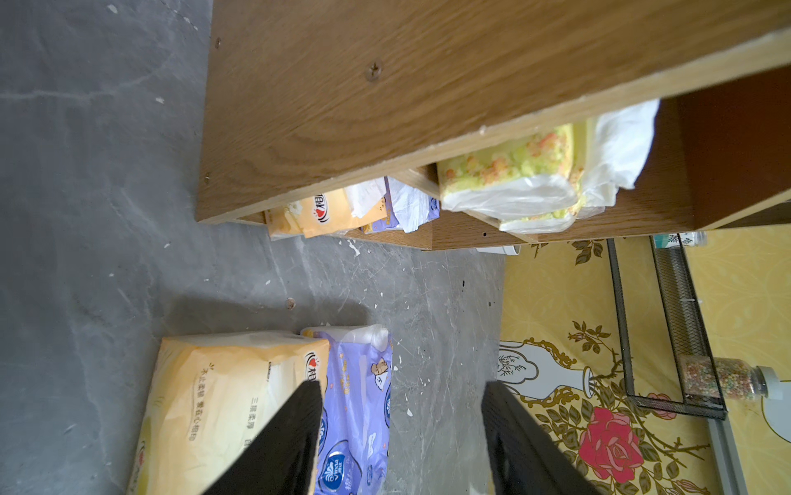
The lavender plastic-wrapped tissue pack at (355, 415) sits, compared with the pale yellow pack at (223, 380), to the right in the photo.
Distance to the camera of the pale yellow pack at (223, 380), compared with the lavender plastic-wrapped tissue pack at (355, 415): closer.
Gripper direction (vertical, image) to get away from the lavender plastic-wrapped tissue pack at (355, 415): up.
